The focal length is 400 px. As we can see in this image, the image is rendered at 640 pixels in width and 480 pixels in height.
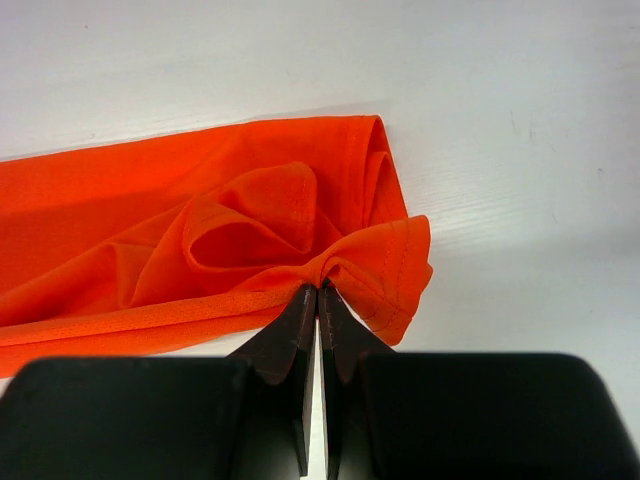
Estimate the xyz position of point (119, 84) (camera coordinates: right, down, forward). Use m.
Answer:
(-0.126, -0.099, 0.250)

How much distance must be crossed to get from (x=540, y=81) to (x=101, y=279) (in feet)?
0.94

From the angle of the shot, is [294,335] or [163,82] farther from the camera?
[163,82]

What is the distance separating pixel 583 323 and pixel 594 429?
0.27 m

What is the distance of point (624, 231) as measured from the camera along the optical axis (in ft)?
0.80

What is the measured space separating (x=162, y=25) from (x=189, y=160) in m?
0.09

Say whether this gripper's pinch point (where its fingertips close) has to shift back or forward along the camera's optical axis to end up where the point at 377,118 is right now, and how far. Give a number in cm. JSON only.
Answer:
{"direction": "forward", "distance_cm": 7.7}

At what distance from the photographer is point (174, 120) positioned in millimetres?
250

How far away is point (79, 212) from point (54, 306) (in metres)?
0.06

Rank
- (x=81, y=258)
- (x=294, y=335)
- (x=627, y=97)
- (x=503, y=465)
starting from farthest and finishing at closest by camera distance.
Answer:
(x=627, y=97) → (x=81, y=258) → (x=294, y=335) → (x=503, y=465)

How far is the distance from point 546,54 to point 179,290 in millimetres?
257

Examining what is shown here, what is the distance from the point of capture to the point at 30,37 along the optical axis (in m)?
0.25

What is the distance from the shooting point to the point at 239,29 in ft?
0.81

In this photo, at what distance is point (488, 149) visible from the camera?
0.24 m

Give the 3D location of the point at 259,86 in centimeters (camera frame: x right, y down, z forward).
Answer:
(-3.6, -9.5, 24.7)

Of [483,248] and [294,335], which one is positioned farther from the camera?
[483,248]

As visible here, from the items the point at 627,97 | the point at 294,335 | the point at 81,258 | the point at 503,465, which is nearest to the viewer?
the point at 503,465

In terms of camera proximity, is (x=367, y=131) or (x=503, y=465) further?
(x=367, y=131)

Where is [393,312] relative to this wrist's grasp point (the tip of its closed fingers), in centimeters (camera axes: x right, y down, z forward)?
(3.2, 1.0, 1.4)

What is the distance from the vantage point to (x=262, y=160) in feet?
0.76

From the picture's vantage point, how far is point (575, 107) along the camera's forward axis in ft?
0.79

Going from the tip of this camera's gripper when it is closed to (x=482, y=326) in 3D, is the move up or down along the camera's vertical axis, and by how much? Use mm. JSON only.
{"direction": "down", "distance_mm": 35}

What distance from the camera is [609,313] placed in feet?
0.81

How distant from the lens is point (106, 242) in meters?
0.22

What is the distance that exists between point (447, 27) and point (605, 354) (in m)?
0.23

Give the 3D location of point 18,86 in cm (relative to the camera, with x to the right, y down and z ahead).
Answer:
(-19.3, -9.9, 25.2)

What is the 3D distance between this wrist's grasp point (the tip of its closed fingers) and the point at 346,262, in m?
0.02
